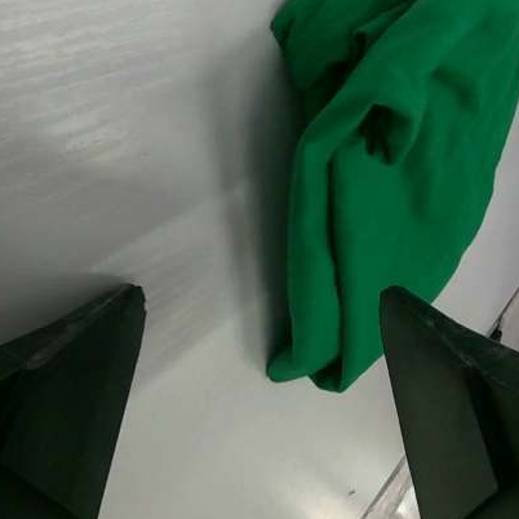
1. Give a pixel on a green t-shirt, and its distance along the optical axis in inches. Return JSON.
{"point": [404, 147], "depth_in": 6}
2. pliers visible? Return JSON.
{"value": false}
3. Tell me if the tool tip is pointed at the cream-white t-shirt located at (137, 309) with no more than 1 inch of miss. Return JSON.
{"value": null}
